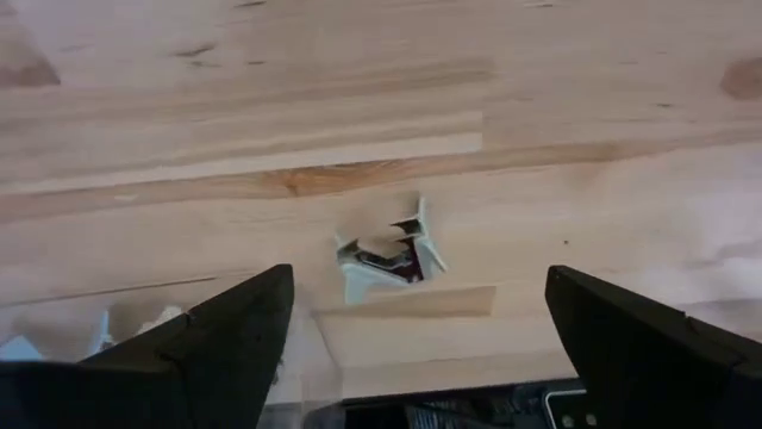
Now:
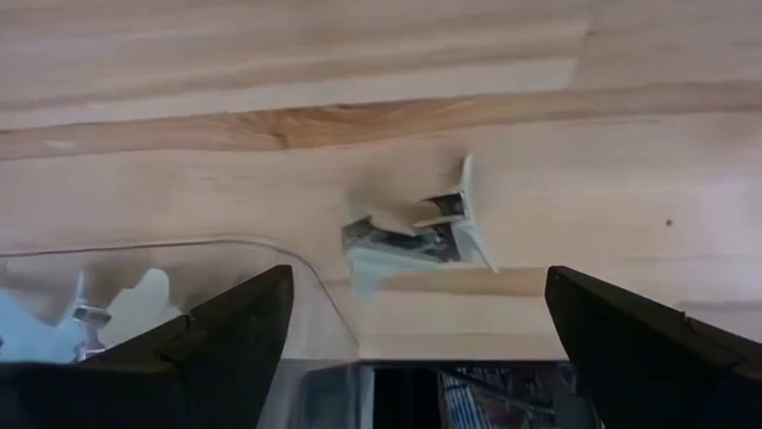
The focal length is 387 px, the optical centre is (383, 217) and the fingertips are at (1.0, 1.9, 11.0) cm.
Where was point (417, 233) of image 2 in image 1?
[389, 254]
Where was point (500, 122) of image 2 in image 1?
[440, 173]
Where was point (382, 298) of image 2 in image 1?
[362, 327]
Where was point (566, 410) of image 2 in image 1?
[524, 426]
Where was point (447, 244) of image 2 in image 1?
[411, 261]
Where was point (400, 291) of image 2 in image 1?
[377, 318]
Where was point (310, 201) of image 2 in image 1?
[310, 236]
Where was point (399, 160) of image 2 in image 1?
[375, 202]
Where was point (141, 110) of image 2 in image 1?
[194, 171]
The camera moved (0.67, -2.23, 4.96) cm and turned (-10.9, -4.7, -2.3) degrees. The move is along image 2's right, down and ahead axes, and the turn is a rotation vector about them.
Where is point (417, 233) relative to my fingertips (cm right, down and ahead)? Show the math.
Match in image 1: (389, 254)
Lens distortion: small
With the camera's turn undone = (389, 254) rotated by (10.9, 4.7, 2.3) degrees = (421, 181)
Parallax in y = 181 - 233 = -52 px
Pixels from centre = 181 - 217 = -36 px
Depth = (focal length × move down - pixels from centre × move ahead) / parallax = (387 × (-2.23) - (-36) × 4.96) / (-52) = (-863.01 - (-178.56)) / (-52) = -684.45 / (-52) = 13.2 cm
Right of the camera = (x - centre x) × depth / focal length = (417 - 383) × 13.2 / 387 = 1.2 cm
Down from the camera = (y - centre y) × depth / focal length = (233 - 217) × 13.2 / 387 = 0.5 cm
Offset = (right, down, depth) - fingertips = (1.2, 0.5, 13.2) - (1.0, 1.9, 11.0) = (0.2, -1.4, 2.2) cm
Between the fingers? no
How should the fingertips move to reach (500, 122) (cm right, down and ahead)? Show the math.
Match in image 1: (440, 173)
Lens distortion: small
With the camera's turn undone = (440, 173) rotated by (10.9, 4.7, 2.3) degrees = (479, 98)
Parallax in y = 98 - 122 = -24 px
Pixels from centre = 98 - 217 = -119 px
Depth = (focal length × move down - pixels from centre × move ahead) / parallax = (387 × (-2.23) - (-119) × 4.96) / (-24) = (-863.01 - (-590.24)) / (-24) = -272.77 / (-24) = 11.4 cm
Right of the camera = (x - centre x) × depth / focal length = (500 - 383) × 11.4 / 387 = 3.4 cm
Down from the camera = (y - centre y) × depth / focal length = (122 - 217) × 11.4 / 387 = -2.8 cm
Offset = (right, down, depth) - fingertips = (3.4, -2.8, 11.4) - (1.0, 1.9, 11.0) = (2.4, -4.7, 0.4) cm
Between the fingers? no
